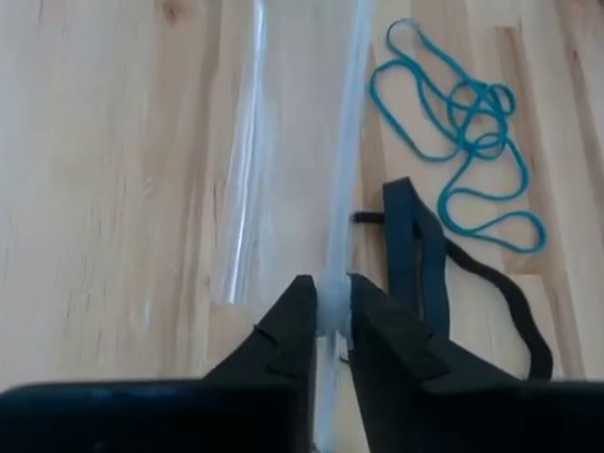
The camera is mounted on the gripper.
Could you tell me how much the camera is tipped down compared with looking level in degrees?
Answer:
72
